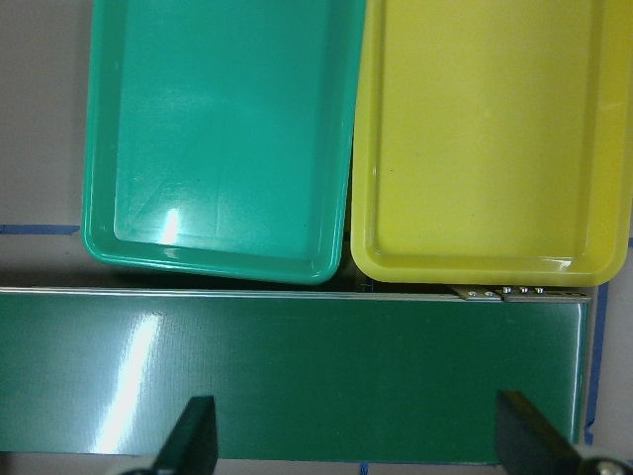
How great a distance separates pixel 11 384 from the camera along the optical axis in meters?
0.416

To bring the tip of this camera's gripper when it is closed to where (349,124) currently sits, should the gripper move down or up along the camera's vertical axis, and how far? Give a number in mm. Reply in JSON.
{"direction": "up", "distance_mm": 162}

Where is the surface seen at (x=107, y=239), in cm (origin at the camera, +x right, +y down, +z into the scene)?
(-20.9, 0.2, 45.4)

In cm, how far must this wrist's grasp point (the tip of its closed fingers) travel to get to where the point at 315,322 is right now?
24.7

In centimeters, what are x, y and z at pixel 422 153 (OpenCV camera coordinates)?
(10.3, -8.3, 45.7)

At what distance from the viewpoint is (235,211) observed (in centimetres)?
46.3

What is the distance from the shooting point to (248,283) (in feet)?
1.526

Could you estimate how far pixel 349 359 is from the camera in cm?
40.9

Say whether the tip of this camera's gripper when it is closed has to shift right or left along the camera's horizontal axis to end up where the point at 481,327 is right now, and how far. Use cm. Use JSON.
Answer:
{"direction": "right", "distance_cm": 13.1}

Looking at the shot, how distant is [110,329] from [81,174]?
0.164m

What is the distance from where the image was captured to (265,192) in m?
0.461

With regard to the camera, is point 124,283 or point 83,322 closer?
point 83,322

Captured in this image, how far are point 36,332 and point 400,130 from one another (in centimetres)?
38.7

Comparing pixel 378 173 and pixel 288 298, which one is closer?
pixel 288 298

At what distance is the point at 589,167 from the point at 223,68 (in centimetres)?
37.4

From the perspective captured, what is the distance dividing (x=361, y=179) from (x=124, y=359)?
0.271 meters

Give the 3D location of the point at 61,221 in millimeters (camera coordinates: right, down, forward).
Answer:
(-262, -17, 469)

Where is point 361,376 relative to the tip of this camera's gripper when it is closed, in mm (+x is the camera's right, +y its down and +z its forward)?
(26, 66, 250)

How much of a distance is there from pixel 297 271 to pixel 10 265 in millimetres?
299

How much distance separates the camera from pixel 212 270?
0.444 metres

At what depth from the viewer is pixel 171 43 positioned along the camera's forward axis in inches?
17.58

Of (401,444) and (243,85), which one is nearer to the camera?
(401,444)

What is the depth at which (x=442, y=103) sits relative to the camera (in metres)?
0.452

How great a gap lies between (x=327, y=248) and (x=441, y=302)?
0.117m

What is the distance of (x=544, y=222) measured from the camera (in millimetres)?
462
